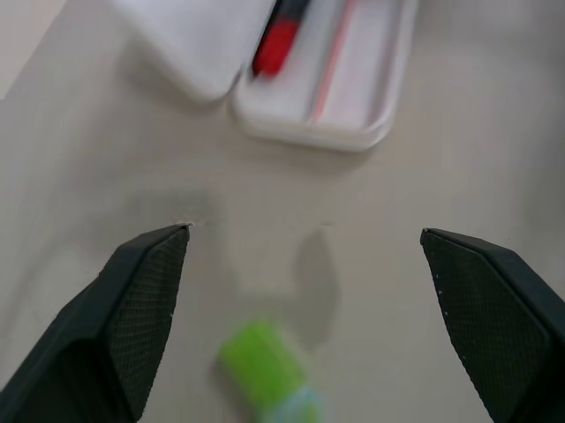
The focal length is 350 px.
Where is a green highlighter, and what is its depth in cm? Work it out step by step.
Pixel: (277, 394)
Edge pixels: (247, 398), (298, 364)
Size in the image = √((298 − 247)² + (398 − 364)²) = 61 px
Physical size ≈ 2.6 cm
Distance = focal length × physical size / size in the image = 350 × 2.6 / 61 = 14.9 cm
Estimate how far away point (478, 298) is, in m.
0.074
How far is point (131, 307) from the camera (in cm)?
6.5
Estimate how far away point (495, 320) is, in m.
0.069
